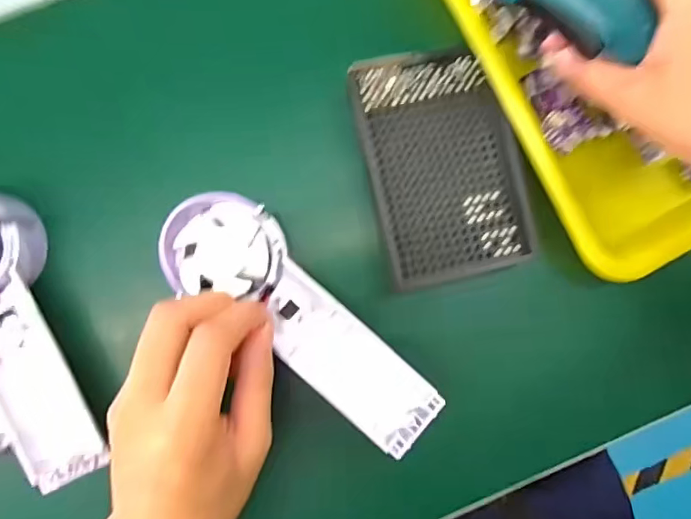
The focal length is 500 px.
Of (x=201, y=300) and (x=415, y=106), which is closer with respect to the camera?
(x=201, y=300)

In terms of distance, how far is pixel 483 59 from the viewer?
29.9 cm

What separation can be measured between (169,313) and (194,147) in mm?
262

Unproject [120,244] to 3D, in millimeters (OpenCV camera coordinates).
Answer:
(-173, -12, 381)

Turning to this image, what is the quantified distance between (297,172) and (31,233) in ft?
0.922

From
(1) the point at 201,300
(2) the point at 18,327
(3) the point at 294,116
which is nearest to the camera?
(1) the point at 201,300

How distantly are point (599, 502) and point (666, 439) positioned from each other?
870 mm

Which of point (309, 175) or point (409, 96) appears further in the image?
point (309, 175)

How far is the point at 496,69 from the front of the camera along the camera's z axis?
0.299 meters

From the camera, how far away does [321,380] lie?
27.2cm

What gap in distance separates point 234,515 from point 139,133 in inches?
11.90

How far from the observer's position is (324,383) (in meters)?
0.272

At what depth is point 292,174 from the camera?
52.0cm

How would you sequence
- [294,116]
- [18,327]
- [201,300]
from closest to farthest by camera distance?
[201,300] < [18,327] < [294,116]

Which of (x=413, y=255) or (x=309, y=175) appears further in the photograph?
(x=309, y=175)

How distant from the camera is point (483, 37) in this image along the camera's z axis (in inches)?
11.72

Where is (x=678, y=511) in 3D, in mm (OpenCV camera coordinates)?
(682, 515, 1013)

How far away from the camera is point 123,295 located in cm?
36.2

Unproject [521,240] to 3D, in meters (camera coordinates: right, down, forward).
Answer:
(0.109, -0.012, 0.307)

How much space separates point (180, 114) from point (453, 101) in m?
0.249

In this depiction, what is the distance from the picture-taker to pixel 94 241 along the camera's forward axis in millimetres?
362

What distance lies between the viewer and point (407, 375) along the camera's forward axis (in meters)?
0.279

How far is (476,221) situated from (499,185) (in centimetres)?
2.7
